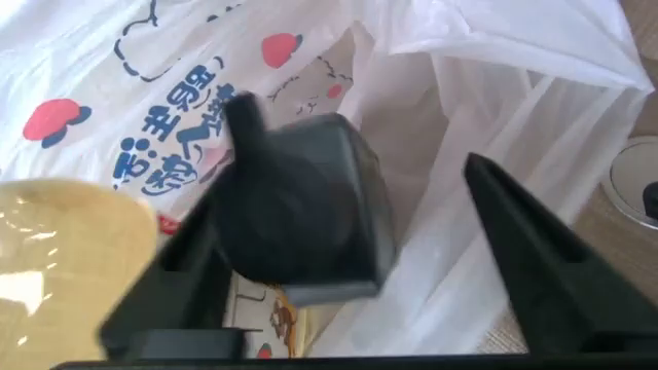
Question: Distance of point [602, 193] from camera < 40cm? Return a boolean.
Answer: True

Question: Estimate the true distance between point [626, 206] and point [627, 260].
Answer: 3.1cm

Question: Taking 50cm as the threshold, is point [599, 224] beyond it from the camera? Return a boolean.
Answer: False

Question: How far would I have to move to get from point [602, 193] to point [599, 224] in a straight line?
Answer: 1.9cm

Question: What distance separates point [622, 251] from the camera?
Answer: 17.6cm

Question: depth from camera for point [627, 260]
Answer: 17.4cm

